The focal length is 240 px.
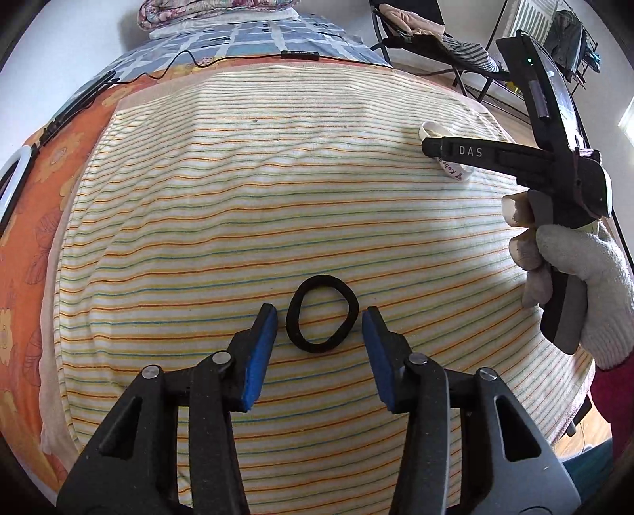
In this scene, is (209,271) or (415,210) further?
(415,210)

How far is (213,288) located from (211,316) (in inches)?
0.59

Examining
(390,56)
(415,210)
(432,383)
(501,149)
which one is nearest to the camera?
(432,383)

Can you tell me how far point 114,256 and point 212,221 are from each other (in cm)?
7.4

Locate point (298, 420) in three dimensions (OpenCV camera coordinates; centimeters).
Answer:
(-0.9, 8.2, 9.7)

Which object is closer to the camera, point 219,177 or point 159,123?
point 219,177

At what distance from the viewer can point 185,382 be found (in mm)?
66

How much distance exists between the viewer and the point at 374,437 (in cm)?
9.6

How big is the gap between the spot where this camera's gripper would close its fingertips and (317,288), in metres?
0.014

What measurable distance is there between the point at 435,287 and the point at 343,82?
0.255 m

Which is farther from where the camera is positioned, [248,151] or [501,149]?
[248,151]

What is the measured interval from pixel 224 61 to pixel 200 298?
0.409 meters

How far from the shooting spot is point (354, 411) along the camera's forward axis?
102mm

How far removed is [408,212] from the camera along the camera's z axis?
16.5 centimetres

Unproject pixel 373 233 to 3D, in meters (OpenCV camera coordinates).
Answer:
(0.036, -0.011, 0.152)

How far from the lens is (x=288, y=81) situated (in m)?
0.232

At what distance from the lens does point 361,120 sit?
211 mm

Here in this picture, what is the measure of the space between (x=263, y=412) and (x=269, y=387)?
0.014 metres

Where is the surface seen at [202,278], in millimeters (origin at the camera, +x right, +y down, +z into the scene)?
(-63, 16, 122)

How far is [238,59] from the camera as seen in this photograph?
311 mm

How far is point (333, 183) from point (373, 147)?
0.201 feet

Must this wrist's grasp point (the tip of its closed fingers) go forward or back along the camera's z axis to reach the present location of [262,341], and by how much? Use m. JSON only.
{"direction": "back", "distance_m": 0.041}

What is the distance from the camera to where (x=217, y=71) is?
23.7cm

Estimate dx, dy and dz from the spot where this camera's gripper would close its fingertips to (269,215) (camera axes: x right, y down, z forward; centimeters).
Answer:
(-3.0, -5.6, 1.6)

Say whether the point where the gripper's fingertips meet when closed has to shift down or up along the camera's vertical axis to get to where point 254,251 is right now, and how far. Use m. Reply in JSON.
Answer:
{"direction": "up", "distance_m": 0.034}

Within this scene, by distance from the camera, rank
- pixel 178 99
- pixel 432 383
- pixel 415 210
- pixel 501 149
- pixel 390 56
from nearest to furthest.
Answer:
pixel 432 383
pixel 501 149
pixel 415 210
pixel 178 99
pixel 390 56

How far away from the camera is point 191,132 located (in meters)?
0.171
